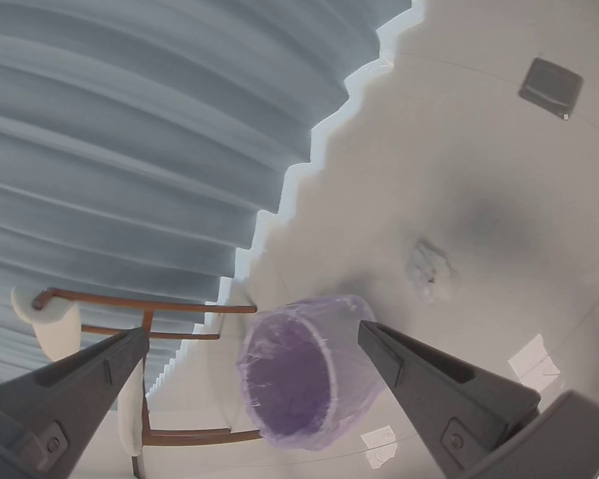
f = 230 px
What's the depth of point (416, 165) in this frame? About 48.9 cm
Estimate the camera's range to point (339, 329). About 30.7 cm
How far into the scene is point (138, 91), counting from the camera? About 41.2 cm
Point (236, 52): less than 20 cm from camera? Yes or no? No
Which is the more faraway one, point (453, 326) or point (410, 117)? Point (410, 117)
If I'm looking through this camera, how far away is point (230, 106)? About 52.6 cm
Point (339, 329) to point (230, 106), how far? About 57.3 cm
